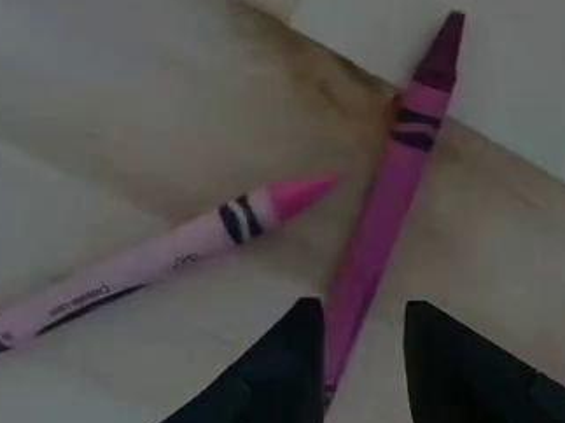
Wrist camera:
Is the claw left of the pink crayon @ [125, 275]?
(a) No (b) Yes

(a) No

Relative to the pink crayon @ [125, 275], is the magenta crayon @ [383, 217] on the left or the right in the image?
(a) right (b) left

(a) right

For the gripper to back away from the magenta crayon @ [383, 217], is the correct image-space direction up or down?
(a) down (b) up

(a) down

